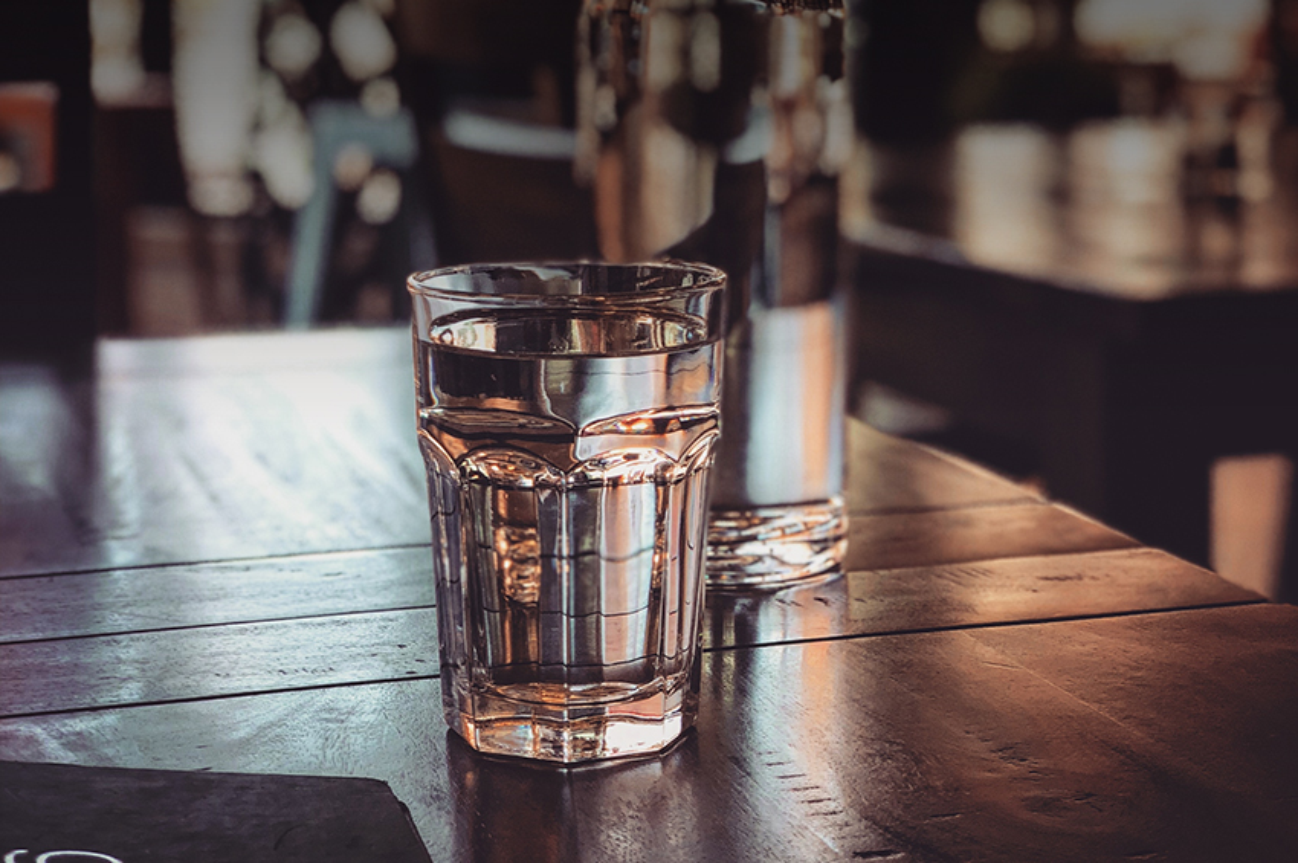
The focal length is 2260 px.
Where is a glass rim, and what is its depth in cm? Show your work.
Location: (571, 271)
Edge pixels: (406, 283), (724, 280)
Span in the image = sqrt((724 - 406)^2 + (283 - 280)^2) = 318 px
True span: about 8.3 cm
Distance from the camera = focal length * true span / span in the image = 2260 * 8.3 / 318 = 59.0 cm
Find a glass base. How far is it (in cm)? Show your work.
Location: (571, 721)
Edge pixels: (449, 724), (694, 715)
Span in the image = sqrt((694 - 449)^2 + (724 - 715)^2) = 245 px
True span: about 6.2 cm
Distance from the camera = focal length * true span / span in the image = 2260 * 6.2 / 245 = 57.2 cm
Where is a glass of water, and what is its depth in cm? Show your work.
Location: (568, 495)
Edge pixels: (568, 266), (568, 761)
Span in the image = 761 - 266 = 495 px
True span: about 12.6 cm
Distance from the camera = focal length * true span / span in the image = 2260 * 12.6 / 495 = 57.5 cm
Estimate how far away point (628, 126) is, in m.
0.721
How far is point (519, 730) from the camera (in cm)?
56.7
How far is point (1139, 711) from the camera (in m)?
0.599
